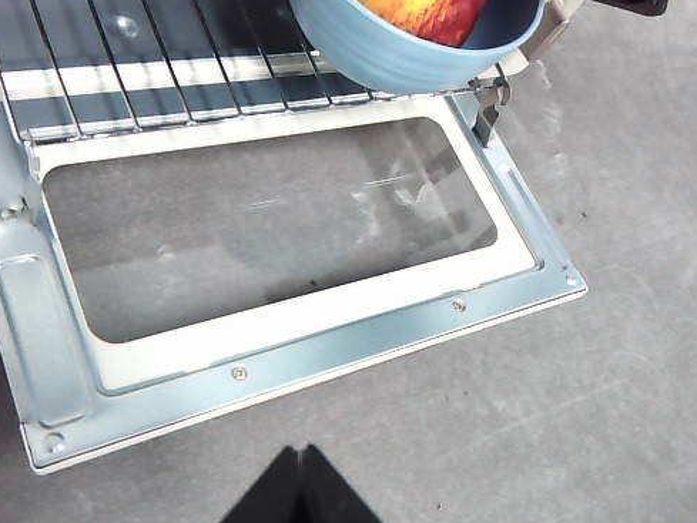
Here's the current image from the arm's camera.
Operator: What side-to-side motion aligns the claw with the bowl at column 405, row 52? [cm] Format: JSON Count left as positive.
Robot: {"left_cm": -4.1}
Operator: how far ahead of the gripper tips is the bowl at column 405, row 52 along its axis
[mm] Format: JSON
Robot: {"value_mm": 180}
